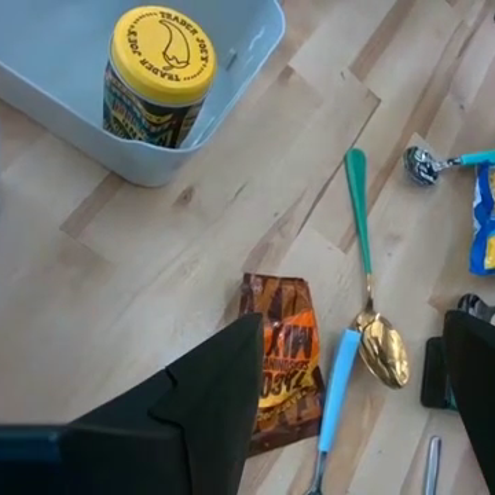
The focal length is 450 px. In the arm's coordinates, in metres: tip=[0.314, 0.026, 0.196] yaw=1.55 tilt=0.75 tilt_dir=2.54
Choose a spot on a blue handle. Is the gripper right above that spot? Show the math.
Blue handle: at (349, 341)
Where the gripper would land: (186, 354)
Gap right in the picture ≈ 0.115 m
Gap up in the picture ≈ 0.010 m
Picture right, in the arm's axes = (cos(yaw), sin(yaw)) = (cos(1.55), sin(1.55)) = (0.021, 1.000)
Picture up, in the arm's axes = (-sin(yaw), cos(yaw)) = (-1.000, 0.021)
Move = gap right × picture right + gap up × picture up = 0.115 × (0.021, 1.000) + 0.010 × (-1.000, 0.021) = (-0.008, 0.115) m
New position = tip + move = (0.314, 0.026) + (-0.008, 0.115) = (0.306, 0.141) m
Length of the move = √((-0.008)² + 0.115²) = 0.115 m
Lined up (within 0.02 m)? 0.115 ≥ 0.02, so no
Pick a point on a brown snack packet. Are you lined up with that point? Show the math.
Brown snack packet: at (277, 296)
Where the gripper would land: (186, 354)
Gap right in the picture ≈ 0.048 m
Gap up in the picture ≈ 0.037 m
Picture right, in the arm's axes = (cos(yaw), sin(yaw)) = (cos(1.55), sin(1.55)) = (0.021, 1.000)
Picture up, in the arm's axes = (-sin(yaw), cos(yaw)) = (-1.000, 0.021)
Move = gap right × picture right + gap up × picture up = 0.048 × (0.021, 1.000) + 0.037 × (-1.000, 0.021) = (-0.036, 0.049) m
New position = tip + move = (0.314, 0.026) + (-0.036, 0.049) = (0.278, 0.075) m
Length of the move = √((-0.036)² + 0.049²) = 0.061 m
Lined up (within 0.02 m)? 0.061 ≥ 0.02, so no
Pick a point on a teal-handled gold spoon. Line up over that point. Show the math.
Teal-handled gold spoon: at (384, 352)
Where the gripper would land: (186, 354)
Gap right in the picture ≈ 0.141 m
Gap up in the picture ≈ 0.003 m
Picture right, in the arm's axes = (cos(yaw), sin(yaw)) = (cos(1.55), sin(1.55)) = (0.021, 1.000)
Picture up, in the arm's axes = (-sin(yaw), cos(yaw)) = (-1.000, 0.021)
Move = gap right × picture right + gap up × picture up = 0.141 × (0.021, 1.000) + 0.003 × (-1.000, 0.021) = (0.000, 0.141) m
New position = tip + move = (0.314, 0.026) + (0.000, 0.141) = (0.314, 0.167) m
Length of the move = √(0.000² + 0.141²) = 0.141 m
Lined up before moving (within 0.02 m)? 0.141 ≥ 0.02, so no
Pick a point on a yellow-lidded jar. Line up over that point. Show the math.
Yellow-lidded jar: at (164, 62)
Where the gripper would land: (186, 354)
Gap right in the picture ≈ -0.042 m
Gap up in the picture ≈ 0.131 m
Picture right, in the arm's axes = (cos(yaw), sin(yaw)) = (cos(1.55), sin(1.55)) = (0.021, 1.000)
Picture up, in the arm's axes = (-sin(yaw), cos(yaw)) = (-1.000, 0.021)
Move = gap right × picture right + gap up × picture up = -0.042 × (0.021, 1.000) + 0.131 × (-1.000, 0.021) = (-0.132, -0.039) m
New position = tip + move = (0.314, 0.026) + (-0.132, -0.039) = (0.182, -0.013) m
Length of the move = √((-0.132)² + (-0.039)²) = 0.138 m
Lined up before moving (within 0.02 m)? 0.138 ≥ 0.02, so no
